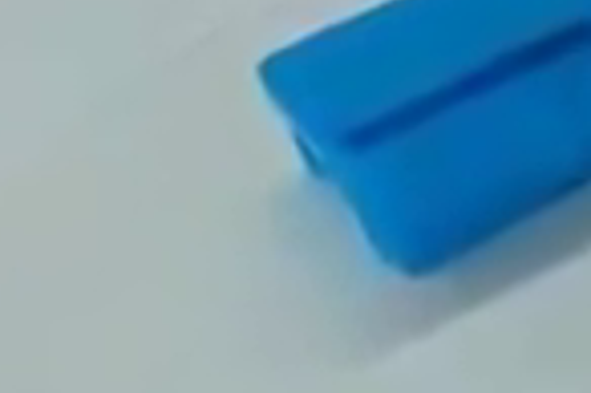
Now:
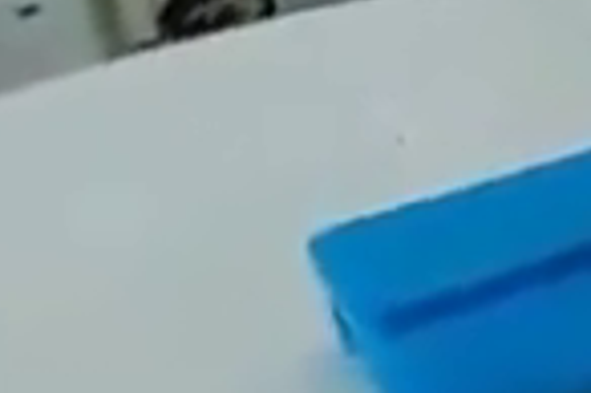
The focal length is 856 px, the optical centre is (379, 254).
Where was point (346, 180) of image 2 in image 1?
[300, 8]
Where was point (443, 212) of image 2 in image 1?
[396, 17]
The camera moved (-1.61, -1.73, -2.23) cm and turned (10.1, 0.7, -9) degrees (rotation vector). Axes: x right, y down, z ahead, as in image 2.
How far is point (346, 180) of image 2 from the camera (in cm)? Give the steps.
In image 1: (300, 8)
Lens distortion: too large to triangulate
Estimated depth ≈ 57.9 cm
